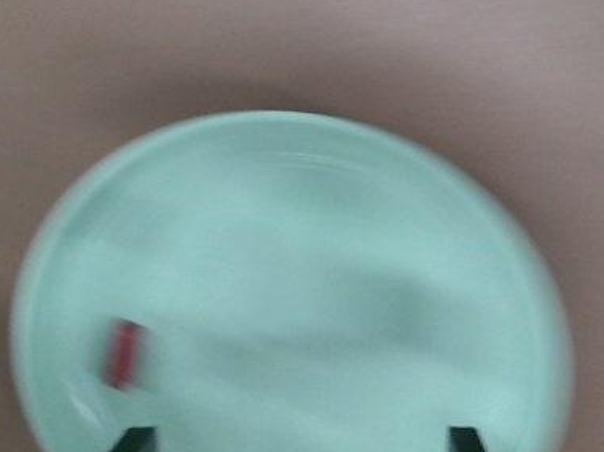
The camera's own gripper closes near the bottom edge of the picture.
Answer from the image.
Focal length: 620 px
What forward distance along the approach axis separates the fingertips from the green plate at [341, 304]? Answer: about 7.0 cm
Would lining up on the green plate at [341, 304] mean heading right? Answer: yes
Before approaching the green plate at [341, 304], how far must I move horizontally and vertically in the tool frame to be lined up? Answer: right 1.0 cm / up 2.3 cm
